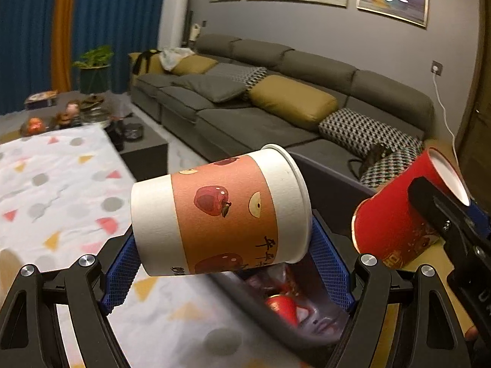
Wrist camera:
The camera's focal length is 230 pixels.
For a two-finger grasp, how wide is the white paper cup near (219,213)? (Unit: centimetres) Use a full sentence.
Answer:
The white paper cup near (219,213) has a width of 5.2 centimetres.
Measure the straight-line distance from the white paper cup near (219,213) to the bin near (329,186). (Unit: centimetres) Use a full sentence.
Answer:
The 3D distance between the white paper cup near (219,213) and the bin near (329,186) comes to 27.1 centimetres.
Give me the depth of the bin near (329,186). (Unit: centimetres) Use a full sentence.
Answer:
The distance between the lens and the bin near (329,186) is 31.6 centimetres.
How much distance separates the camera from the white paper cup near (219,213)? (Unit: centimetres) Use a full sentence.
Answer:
The z-distance from the camera to the white paper cup near (219,213) is 9.3 centimetres.
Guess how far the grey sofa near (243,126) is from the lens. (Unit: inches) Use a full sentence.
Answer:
The grey sofa near (243,126) lies at roughly 52.3 inches from the camera.
